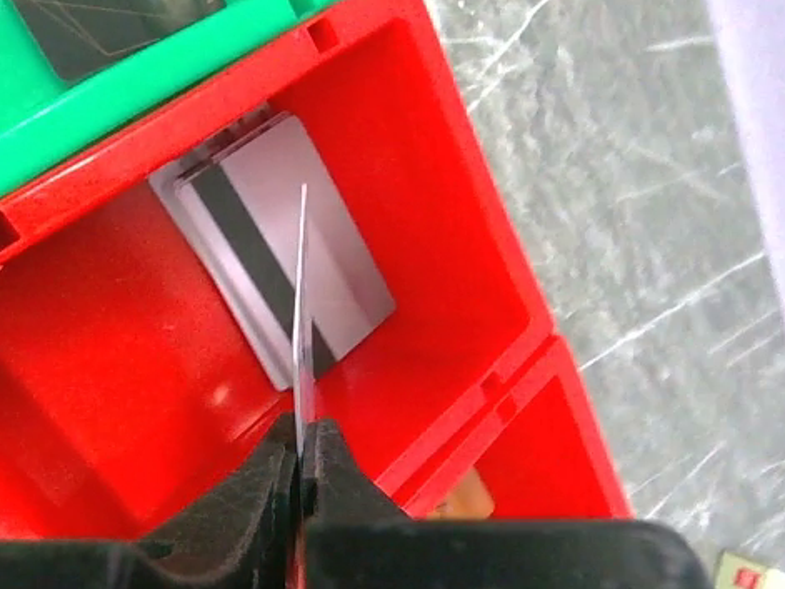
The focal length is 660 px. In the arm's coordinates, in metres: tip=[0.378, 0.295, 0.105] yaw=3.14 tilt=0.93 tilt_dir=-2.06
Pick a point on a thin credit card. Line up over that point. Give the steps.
Thin credit card: at (92, 9)
Going straight down, the gripper lands at: (181, 372)
Gap right in the image: about -0.028 m
Gap up in the image: about 0.114 m
Image right, in the arm's axes = (cos(yaw), sin(yaw)) = (cos(3.14), sin(3.14)) = (-1.000, 0.002)
Image up, in the arm's axes = (-sin(yaw), cos(yaw)) = (-0.002, -1.000)
Move = gap right * image right + gap up * image up = -0.028 * (-1.000, 0.002) + 0.114 * (-0.002, -1.000) = (0.028, -0.114) m
Goal = tip + move = (0.378, 0.295) + (0.028, -0.114) = (0.406, 0.181) m
Distance to move = sqrt(0.028^2 + (-0.114)^2) = 0.117 m
Lined up already (within 0.02 m)? 0.117 >= 0.02, so no
